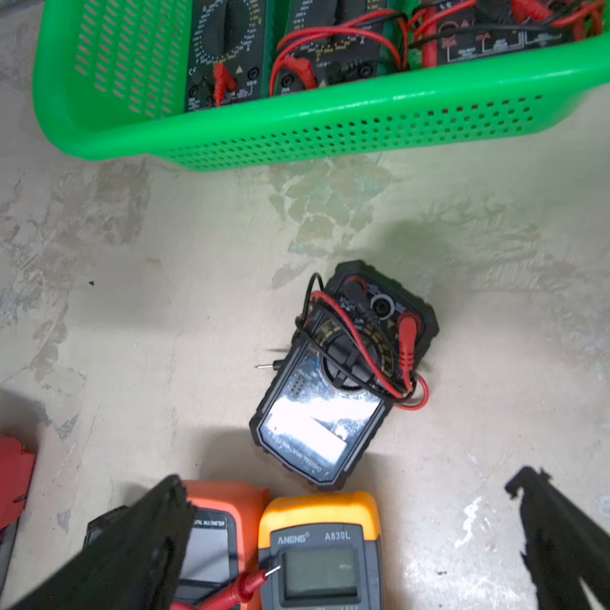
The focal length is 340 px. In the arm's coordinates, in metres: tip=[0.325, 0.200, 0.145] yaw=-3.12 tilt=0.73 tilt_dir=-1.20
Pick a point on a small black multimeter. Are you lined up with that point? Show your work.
Small black multimeter: pixel (345, 370)
Going straight down, the gripper lands at: (415, 434)
Offset right in the image ≈ -0.029 m
Offset up in the image ≈ 0.036 m
Image right, in the arm's axes = (cos(yaw), sin(yaw)) = (cos(-3.12), sin(-3.12)) = (-1.000, -0.022)
Image up, in the arm's axes = (-sin(yaw), cos(yaw)) = (0.022, -1.000)
Move = offset right × image right + offset up × image up = -0.029 × (-1.000, -0.022) + 0.036 × (0.022, -1.000) = (0.030, -0.035) m
Goal = tip + move = (0.325, 0.200) + (0.030, -0.035) = (0.355, 0.165) m
Length of the move = √(0.030² + (-0.035)²) = 0.046 m
Lined up (within 0.02 m)? 0.046 ≥ 0.02, so no
